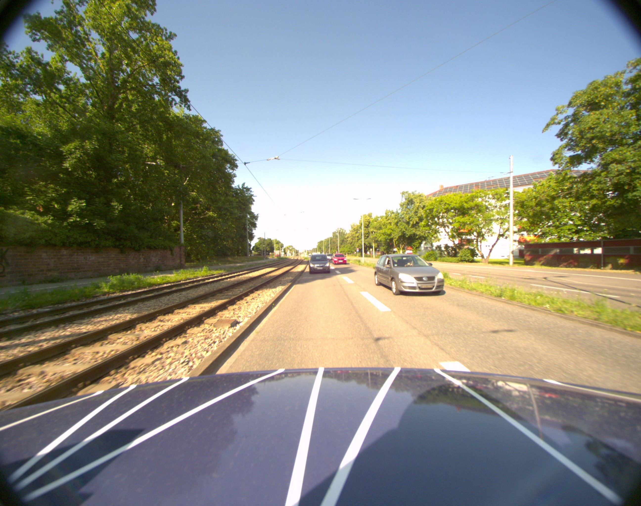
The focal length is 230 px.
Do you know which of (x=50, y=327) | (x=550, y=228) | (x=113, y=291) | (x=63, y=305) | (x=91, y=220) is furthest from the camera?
(x=550, y=228)

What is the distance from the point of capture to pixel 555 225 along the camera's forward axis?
2989cm

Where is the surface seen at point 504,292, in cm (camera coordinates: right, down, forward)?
(583, 119, 720)

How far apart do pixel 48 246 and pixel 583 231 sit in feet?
158

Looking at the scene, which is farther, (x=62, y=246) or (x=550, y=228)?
(x=550, y=228)

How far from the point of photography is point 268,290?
32.5 ft

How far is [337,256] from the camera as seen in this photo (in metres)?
33.5

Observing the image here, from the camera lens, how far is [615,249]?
16.8 m

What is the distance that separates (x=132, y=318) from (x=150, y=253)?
52.4 feet

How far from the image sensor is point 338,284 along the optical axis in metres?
11.8

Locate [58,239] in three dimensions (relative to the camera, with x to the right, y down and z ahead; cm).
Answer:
(-1396, -85, 1193)

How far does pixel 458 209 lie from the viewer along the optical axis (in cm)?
2860

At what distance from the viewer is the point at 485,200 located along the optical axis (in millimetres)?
23744

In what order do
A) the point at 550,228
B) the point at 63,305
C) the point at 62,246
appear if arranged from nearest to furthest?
the point at 63,305, the point at 62,246, the point at 550,228

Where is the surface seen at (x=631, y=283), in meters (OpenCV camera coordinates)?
(14.42, 1.31, 10.46)

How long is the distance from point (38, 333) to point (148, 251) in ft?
54.3

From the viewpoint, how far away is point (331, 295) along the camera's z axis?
8.99 metres

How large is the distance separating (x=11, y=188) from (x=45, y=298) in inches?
343

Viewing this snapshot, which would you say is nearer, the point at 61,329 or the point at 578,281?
the point at 61,329

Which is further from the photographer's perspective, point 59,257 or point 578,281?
point 59,257

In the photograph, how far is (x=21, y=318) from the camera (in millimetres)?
6420

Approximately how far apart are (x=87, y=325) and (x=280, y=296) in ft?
17.0

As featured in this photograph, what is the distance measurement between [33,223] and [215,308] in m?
12.1
